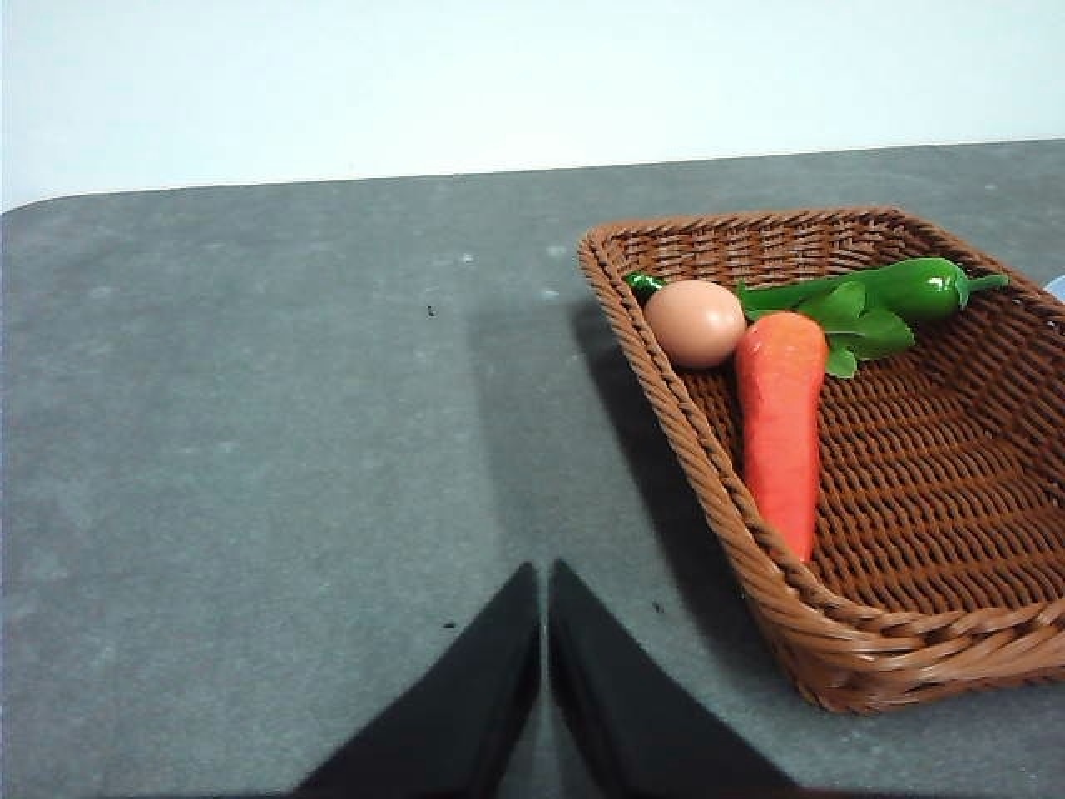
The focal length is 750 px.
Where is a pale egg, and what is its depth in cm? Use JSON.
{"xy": [696, 322], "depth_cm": 36.1}
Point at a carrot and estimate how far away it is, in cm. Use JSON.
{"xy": [781, 425], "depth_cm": 29.3}
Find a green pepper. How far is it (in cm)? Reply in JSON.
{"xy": [907, 288], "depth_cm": 36.2}
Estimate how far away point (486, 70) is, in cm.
65.9
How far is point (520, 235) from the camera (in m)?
0.579
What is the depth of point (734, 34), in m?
0.677
